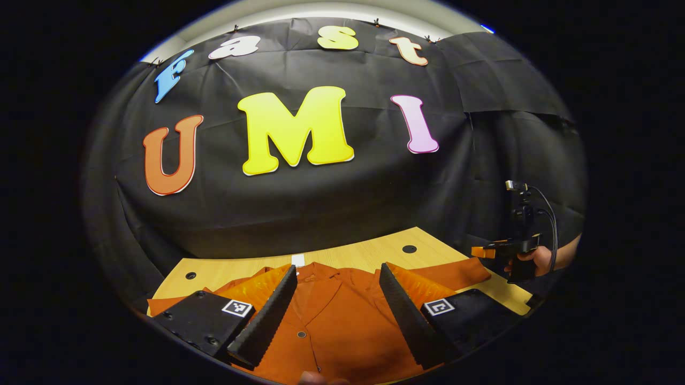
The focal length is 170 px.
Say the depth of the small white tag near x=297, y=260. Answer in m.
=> ~0.543m
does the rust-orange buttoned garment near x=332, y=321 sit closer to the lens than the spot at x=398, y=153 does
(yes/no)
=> yes
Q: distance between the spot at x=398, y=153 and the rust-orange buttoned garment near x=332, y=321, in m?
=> ~0.609m
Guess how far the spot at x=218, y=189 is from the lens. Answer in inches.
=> ~17.6in
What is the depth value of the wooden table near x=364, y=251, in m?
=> ~0.568m
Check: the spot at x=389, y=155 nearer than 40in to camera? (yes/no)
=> yes
